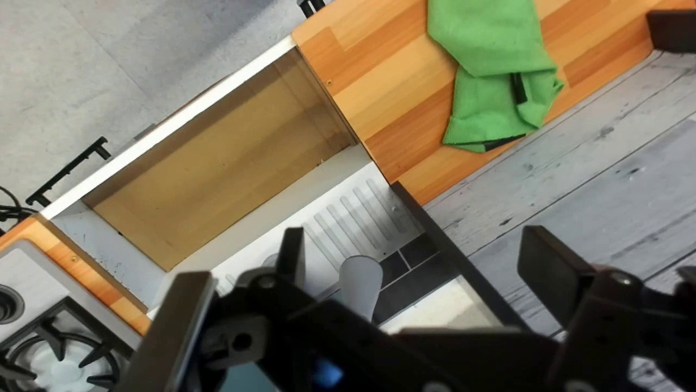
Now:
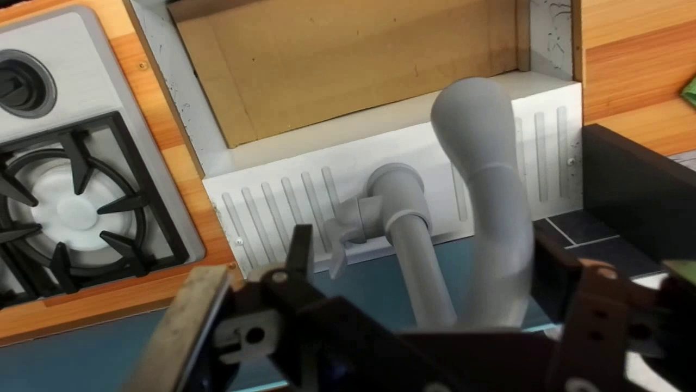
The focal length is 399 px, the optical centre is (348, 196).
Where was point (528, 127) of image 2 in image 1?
[353, 199]
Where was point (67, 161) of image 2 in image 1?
[45, 341]
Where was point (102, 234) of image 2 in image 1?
[88, 379]
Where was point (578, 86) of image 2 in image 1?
[372, 163]
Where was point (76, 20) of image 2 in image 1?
[19, 252]
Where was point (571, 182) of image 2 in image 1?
[403, 220]
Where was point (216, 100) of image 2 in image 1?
[142, 244]
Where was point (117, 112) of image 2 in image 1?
[67, 296]
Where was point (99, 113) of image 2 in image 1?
[55, 302]
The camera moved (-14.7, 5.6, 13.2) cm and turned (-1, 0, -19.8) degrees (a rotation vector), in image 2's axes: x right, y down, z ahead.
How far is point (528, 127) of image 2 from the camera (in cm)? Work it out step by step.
In image 1: (353, 199)
Lens distortion: small
With the camera's turn undone = (353, 199) rotated by (1, 0, 19.8) degrees = (353, 194)
Shift in x = 353 - 528 = -175 px
Pixels from centre = 353 - 348 = 5 px
Depth = (focal length × move right - pixels from centre × move ahead) / shift = (399 × (-14.7) - 5 × 13.2) / (-175) = (-5865.3 - 66) / (-175) = -5931.3 / (-175) = 33.9 cm
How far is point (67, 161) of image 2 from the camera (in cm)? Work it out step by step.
In image 1: (45, 341)
Lens distortion: small
With the camera's turn undone = (45, 341) rotated by (1, 0, 19.8) degrees = (16, 223)
Shift in y = 223 - 161 = 62 px
Pixels from centre = 223 - 196 = 27 px
Depth = (focal length × move down - pixels from centre × move ahead) / shift = (399 × 5.6 - 27 × 13.2) / 62 = (2234.4 - 356.4) / 62 = 1878 / 62 = 30.3 cm
